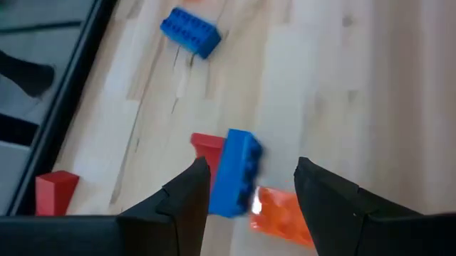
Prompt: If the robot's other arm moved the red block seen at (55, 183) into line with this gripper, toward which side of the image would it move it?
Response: right

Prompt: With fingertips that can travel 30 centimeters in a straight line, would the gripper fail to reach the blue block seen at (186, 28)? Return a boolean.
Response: false

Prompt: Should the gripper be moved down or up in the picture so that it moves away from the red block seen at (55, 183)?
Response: up

